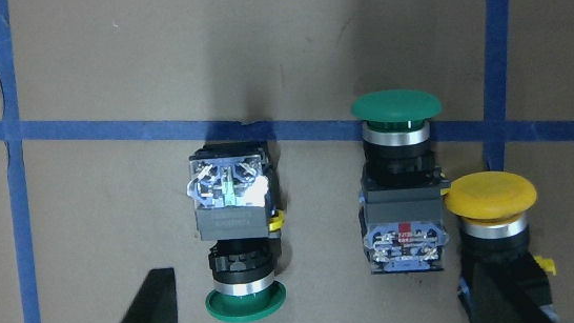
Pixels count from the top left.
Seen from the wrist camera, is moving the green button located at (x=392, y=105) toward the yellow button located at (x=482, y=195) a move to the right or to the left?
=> Right
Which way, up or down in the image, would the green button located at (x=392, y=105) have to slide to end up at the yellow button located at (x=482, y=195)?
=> Down
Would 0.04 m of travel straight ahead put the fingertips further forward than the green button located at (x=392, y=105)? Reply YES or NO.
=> NO
